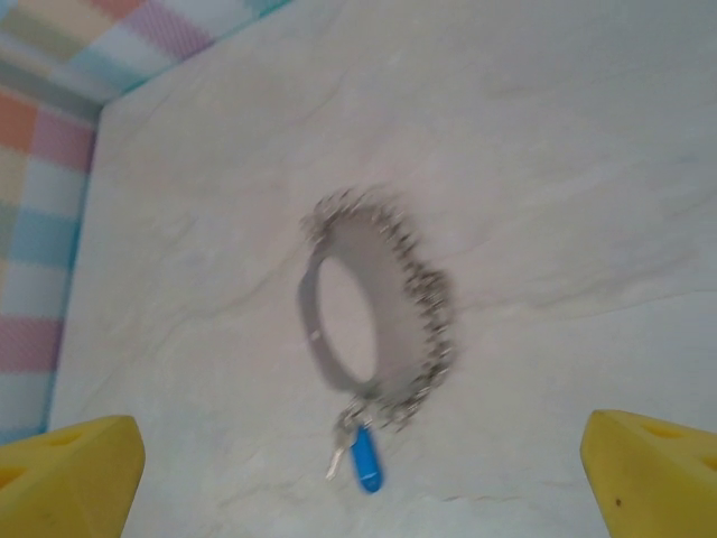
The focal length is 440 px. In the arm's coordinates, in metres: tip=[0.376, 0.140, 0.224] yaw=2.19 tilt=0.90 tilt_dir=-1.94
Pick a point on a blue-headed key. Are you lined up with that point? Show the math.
Blue-headed key: at (365, 460)
Spot straight below the gripper: (561, 401)
Gap right in the image ≈ -0.140 m
Gap up in the image ≈ -0.044 m
Image right, in the arm's axes = (cos(yaw), sin(yaw)) = (cos(2.19), sin(2.19)) = (-0.580, 0.814)
Image up, in the arm's axes = (-sin(yaw), cos(yaw)) = (-0.814, -0.580)
Move = gap right × image right + gap up × image up = -0.140 × (-0.580, 0.814) + (-0.044) × (-0.814, -0.580) = (0.117, -0.088) m
Goal = tip + move = (0.376, 0.140) + (0.117, -0.088) = (0.493, 0.052) m
Length of the move = √(0.117² + (-0.088)²) = 0.146 m
Lined up (within 0.02 m)? 0.146 ≥ 0.02, so no
